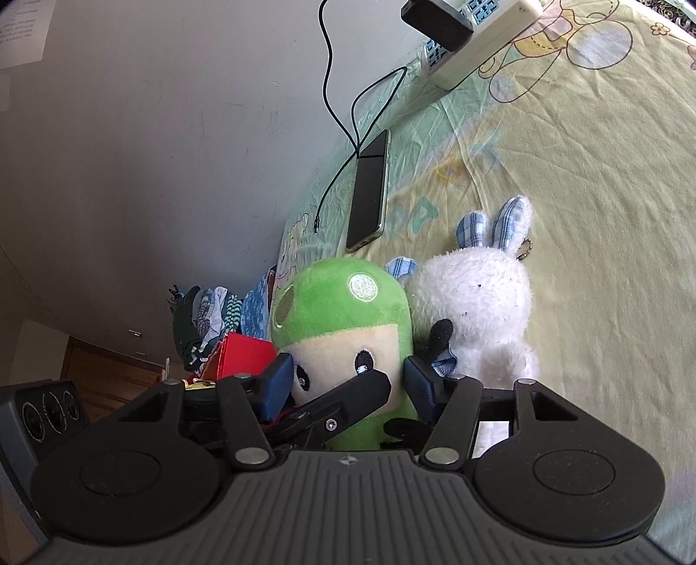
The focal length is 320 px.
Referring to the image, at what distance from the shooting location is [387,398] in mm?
126

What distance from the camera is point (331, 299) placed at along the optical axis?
134 mm

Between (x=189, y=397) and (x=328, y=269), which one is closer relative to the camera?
(x=189, y=397)

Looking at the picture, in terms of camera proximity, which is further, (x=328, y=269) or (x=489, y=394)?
(x=328, y=269)

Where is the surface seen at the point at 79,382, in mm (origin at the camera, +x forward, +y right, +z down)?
(1958, -2304, 854)

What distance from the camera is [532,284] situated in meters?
0.179

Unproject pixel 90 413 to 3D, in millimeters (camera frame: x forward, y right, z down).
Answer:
(1900, -2171, 1103)

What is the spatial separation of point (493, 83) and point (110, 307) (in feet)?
5.973

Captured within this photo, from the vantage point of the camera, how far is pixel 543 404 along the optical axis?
0.074m

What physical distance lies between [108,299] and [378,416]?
1.671 m

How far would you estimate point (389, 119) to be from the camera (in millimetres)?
430

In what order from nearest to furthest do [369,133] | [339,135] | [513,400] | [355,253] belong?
[513,400]
[355,253]
[369,133]
[339,135]

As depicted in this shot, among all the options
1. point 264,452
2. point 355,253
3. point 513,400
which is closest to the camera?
point 264,452

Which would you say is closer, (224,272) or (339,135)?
(339,135)

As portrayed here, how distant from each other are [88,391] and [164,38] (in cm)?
283.0

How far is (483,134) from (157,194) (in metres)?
0.779

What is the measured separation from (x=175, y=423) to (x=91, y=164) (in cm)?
88.1

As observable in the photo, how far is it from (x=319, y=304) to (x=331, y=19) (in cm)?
48.3

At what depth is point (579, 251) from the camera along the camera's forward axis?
153 mm

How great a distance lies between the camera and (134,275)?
107.8 centimetres

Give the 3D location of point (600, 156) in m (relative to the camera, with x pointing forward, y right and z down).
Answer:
(0.146, 0.156, -0.078)

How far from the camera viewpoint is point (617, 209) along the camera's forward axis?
0.133 m

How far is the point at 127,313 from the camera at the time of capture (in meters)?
1.413
